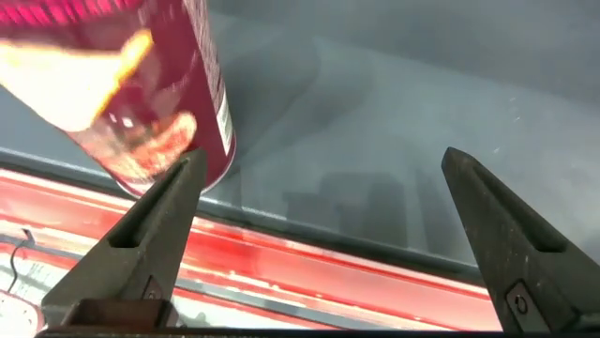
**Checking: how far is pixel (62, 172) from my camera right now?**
16.3 centimetres.

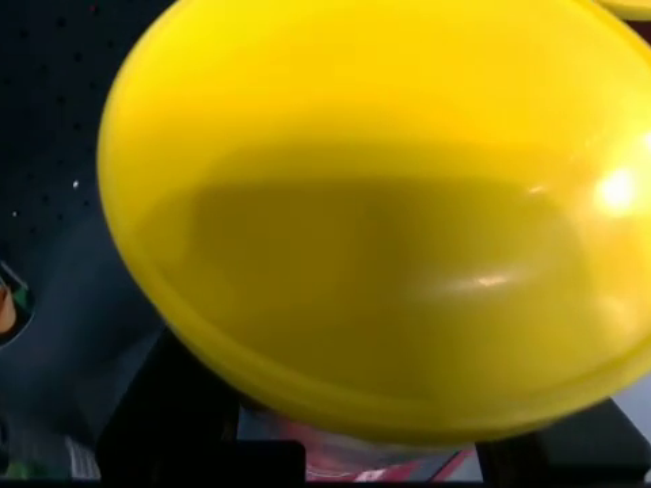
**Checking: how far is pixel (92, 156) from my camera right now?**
38.4 centimetres.

